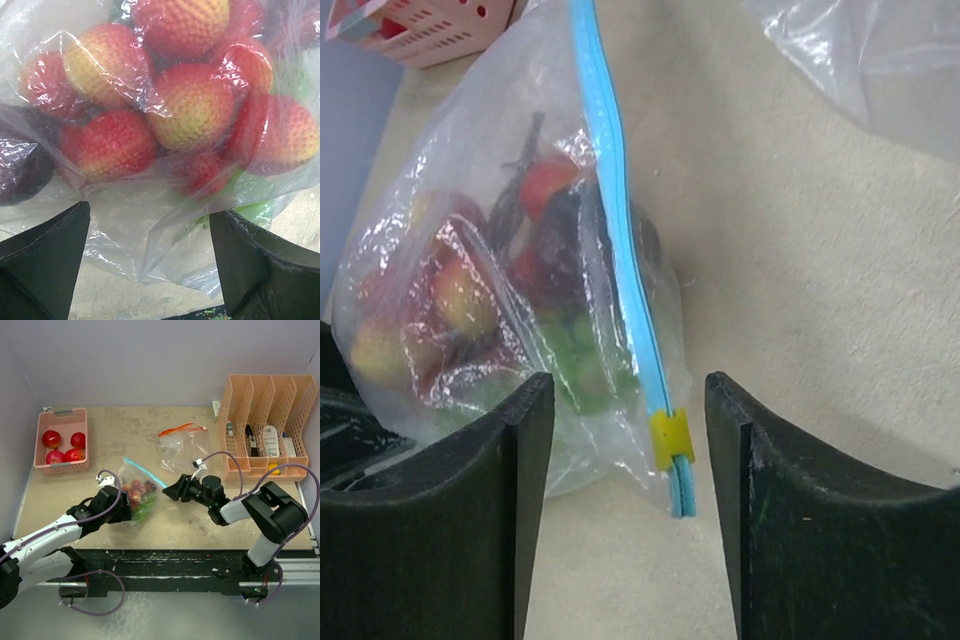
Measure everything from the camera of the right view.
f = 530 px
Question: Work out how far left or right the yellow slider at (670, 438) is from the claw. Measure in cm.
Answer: right 1.1

